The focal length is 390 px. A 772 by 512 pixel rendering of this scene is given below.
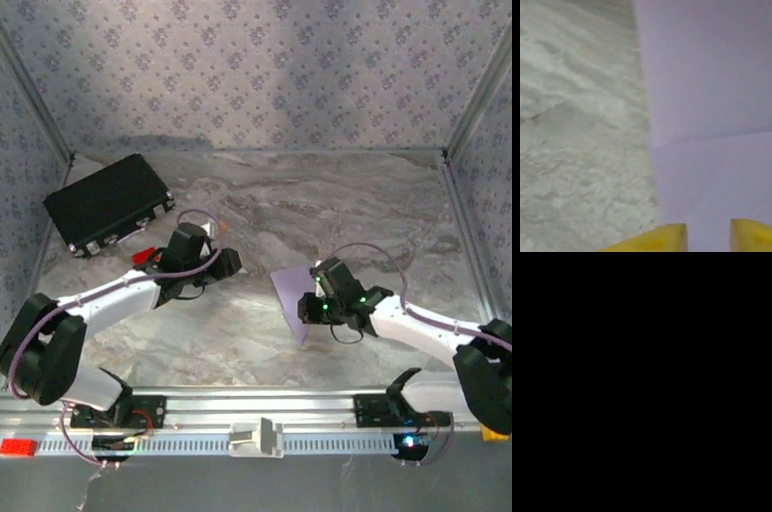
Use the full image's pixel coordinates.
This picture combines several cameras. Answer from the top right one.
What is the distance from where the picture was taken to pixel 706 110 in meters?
0.153

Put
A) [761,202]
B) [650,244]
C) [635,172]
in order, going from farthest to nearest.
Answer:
[635,172] → [761,202] → [650,244]

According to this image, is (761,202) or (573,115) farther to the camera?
(573,115)

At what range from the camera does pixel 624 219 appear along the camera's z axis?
0.169m

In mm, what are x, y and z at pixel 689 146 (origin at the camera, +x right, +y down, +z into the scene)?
(18, 8, 156)

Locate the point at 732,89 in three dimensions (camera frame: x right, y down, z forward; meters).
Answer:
(0.034, -0.014, 0.148)

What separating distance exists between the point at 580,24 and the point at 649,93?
45mm

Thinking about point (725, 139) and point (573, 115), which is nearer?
point (725, 139)

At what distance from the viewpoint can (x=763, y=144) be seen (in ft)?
0.474

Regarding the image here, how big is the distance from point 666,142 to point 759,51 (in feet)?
0.171

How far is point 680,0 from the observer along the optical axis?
0.155 meters

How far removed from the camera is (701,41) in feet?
0.501

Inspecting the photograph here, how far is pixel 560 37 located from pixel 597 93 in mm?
32

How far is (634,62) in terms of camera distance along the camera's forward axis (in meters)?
0.165

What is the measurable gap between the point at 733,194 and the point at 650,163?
36mm

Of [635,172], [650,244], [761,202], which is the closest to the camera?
[650,244]

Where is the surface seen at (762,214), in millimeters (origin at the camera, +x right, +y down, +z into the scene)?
(44, 34, 146)

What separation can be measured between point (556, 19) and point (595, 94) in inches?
1.55

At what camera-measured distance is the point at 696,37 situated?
0.153m

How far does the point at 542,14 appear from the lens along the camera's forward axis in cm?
18.3

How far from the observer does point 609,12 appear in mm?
169

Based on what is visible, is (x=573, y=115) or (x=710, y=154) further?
(x=573, y=115)
